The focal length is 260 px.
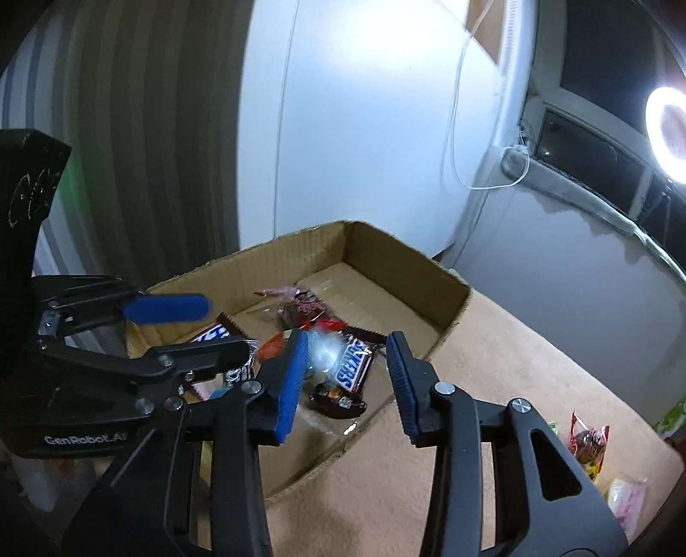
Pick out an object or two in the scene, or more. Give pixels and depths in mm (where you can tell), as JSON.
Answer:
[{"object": "tan table", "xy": [515, 386], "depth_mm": 211}, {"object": "blurred green-white packet", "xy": [324, 354]}, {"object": "open cardboard box", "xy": [446, 285], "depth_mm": 247}]

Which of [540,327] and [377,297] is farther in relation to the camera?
[540,327]

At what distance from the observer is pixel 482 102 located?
1.389 feet

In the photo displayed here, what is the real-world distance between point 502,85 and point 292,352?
0.75 metres

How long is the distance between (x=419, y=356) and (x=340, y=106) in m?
0.25

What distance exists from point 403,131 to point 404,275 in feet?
0.63

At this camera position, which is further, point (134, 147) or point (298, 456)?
point (134, 147)

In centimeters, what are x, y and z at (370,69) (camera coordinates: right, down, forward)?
(2.7, -20.7, 21.3)

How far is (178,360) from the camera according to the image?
88 millimetres

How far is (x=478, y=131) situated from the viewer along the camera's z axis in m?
0.48

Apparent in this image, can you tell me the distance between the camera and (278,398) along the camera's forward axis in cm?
7.6

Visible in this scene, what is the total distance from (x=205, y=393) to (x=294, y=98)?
23.8 cm

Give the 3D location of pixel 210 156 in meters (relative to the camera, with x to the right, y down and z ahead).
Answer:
(-0.130, -0.112, 0.216)

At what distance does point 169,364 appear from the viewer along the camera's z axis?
0.266 feet

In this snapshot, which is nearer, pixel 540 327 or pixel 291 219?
pixel 291 219

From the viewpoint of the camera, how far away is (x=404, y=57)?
23.0 centimetres

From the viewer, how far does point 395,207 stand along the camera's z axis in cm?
39.8

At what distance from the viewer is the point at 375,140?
0.28 metres
